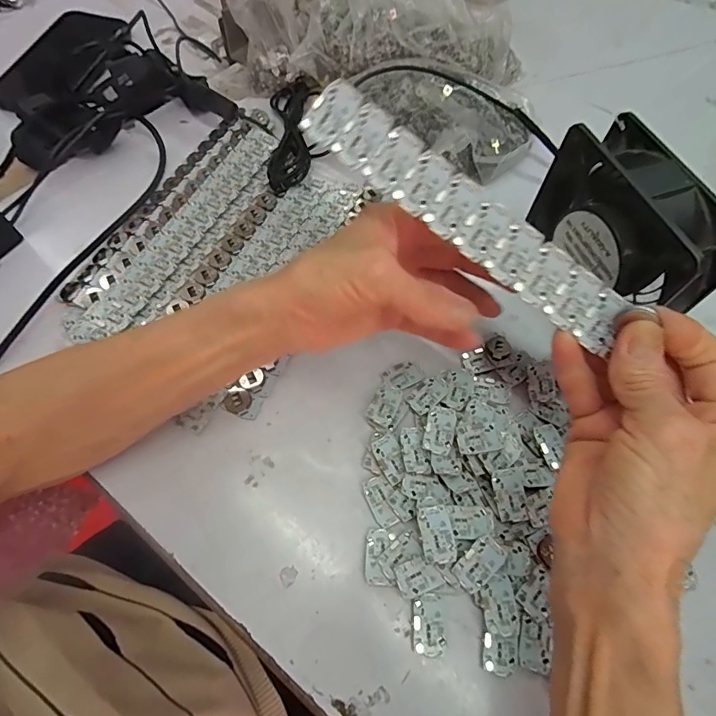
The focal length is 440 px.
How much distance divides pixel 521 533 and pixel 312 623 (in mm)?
130

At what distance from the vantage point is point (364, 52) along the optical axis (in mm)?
406

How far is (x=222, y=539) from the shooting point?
10.37 inches

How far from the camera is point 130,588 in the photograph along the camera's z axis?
0.374 meters

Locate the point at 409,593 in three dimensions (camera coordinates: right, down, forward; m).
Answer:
(0.028, 0.128, 0.242)

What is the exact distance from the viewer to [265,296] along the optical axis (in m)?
0.228

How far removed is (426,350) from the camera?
32.1cm

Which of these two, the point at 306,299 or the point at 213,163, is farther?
the point at 213,163

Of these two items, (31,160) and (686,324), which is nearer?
(686,324)

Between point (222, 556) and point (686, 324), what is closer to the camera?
point (686, 324)

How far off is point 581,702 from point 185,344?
24.0 cm

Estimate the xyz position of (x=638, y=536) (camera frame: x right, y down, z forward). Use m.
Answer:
(0.106, 0.067, 0.168)

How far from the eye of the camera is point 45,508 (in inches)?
40.33

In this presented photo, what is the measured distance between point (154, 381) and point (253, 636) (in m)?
0.149

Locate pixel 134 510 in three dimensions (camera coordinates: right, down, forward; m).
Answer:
(-0.134, 0.091, 0.266)

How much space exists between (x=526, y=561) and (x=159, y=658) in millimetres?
281

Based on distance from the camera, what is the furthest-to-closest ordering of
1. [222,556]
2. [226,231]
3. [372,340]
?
[226,231] > [372,340] > [222,556]

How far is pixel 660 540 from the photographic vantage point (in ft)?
0.541

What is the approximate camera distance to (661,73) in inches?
19.51

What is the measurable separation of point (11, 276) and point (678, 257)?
18.13 inches

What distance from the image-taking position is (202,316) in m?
0.235

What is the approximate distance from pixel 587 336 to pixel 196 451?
0.236 meters

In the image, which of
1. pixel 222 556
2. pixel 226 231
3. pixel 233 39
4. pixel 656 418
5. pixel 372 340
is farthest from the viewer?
pixel 233 39
